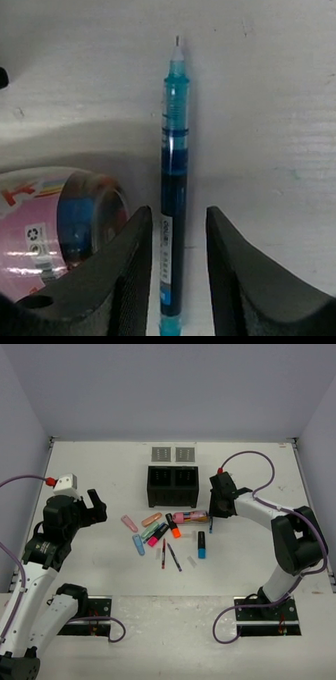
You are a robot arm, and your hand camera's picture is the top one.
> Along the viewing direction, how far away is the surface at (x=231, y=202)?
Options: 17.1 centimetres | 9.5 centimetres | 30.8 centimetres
17.1 centimetres
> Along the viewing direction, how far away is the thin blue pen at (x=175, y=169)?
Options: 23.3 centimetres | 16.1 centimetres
16.1 centimetres
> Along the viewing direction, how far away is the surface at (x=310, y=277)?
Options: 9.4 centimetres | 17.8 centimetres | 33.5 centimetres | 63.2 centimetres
17.8 centimetres
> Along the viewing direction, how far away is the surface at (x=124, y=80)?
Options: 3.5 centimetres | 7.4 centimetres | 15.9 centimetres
15.9 centimetres
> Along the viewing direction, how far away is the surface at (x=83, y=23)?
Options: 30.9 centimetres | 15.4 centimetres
15.4 centimetres
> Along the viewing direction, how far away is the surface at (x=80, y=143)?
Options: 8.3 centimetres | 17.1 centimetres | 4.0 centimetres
17.1 centimetres
